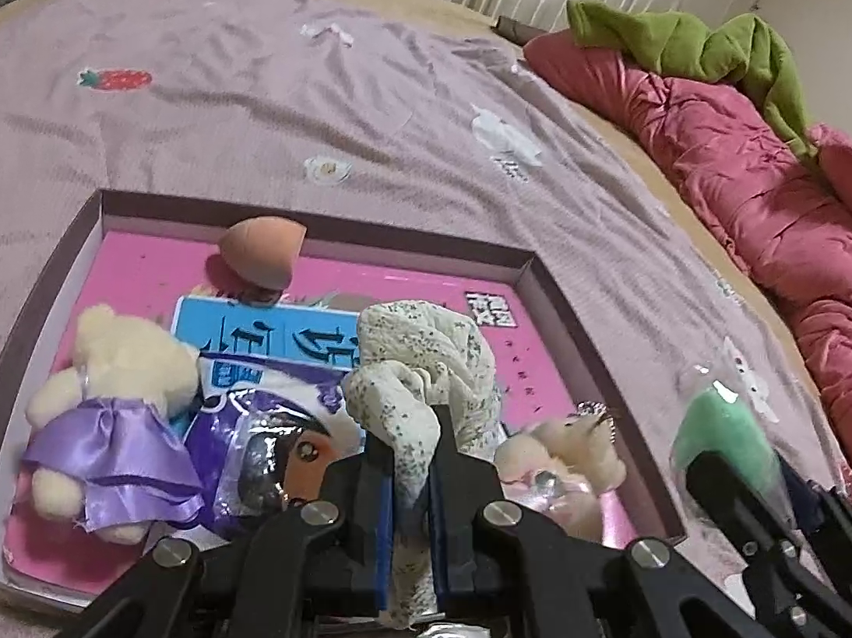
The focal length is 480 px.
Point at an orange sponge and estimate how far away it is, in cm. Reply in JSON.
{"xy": [261, 250], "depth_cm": 24.4}
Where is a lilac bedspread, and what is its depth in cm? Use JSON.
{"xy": [185, 103], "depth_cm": 36.9}
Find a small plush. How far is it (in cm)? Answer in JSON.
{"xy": [563, 445], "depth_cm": 20.6}
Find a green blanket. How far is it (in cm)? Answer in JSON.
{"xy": [715, 48], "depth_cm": 79.2}
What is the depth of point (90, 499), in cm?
10.6
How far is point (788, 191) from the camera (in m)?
0.652
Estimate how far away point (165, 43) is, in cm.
43.7
